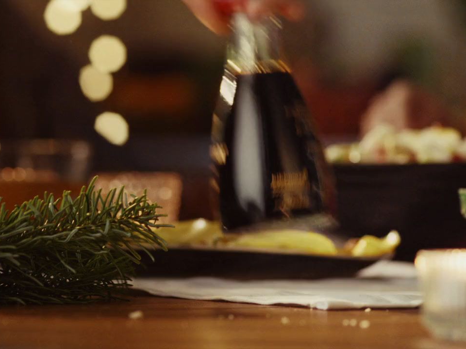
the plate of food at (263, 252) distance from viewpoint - 69.2 cm
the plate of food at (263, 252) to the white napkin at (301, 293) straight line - 7.0 cm
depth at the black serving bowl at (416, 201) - 84.9 cm
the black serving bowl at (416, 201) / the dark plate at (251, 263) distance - 19.0 cm
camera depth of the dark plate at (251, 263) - 69.8 cm
